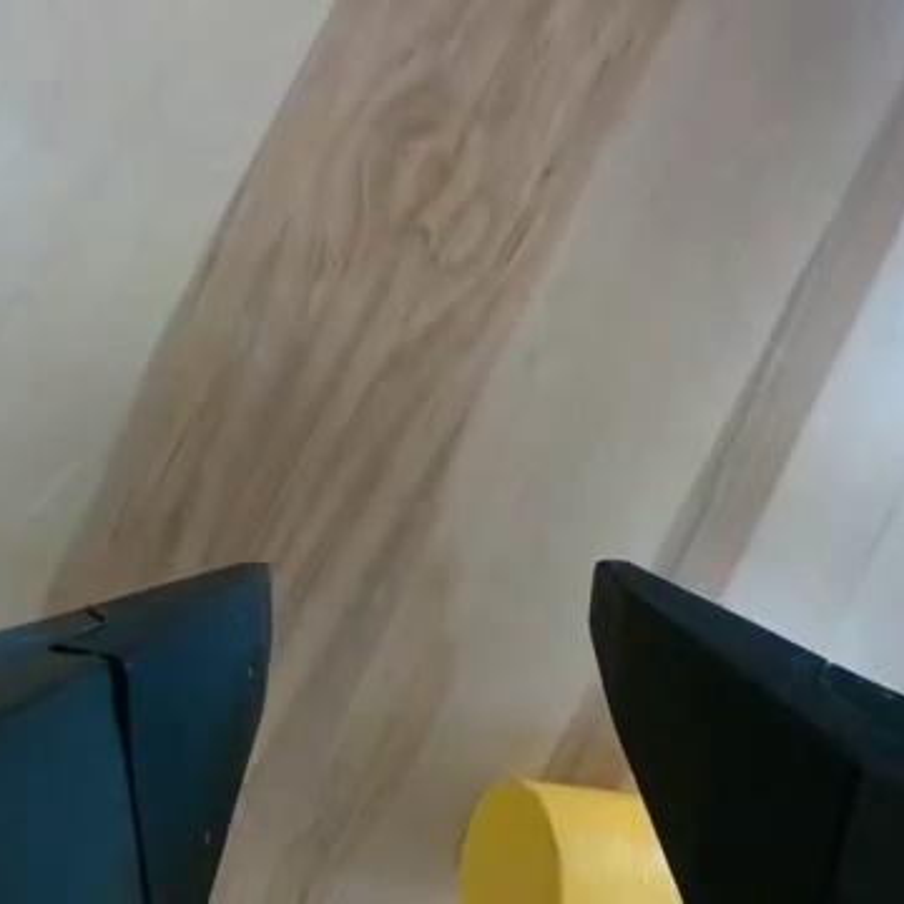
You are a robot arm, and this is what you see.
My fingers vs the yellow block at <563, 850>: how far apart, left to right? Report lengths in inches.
right by 0.8 inches
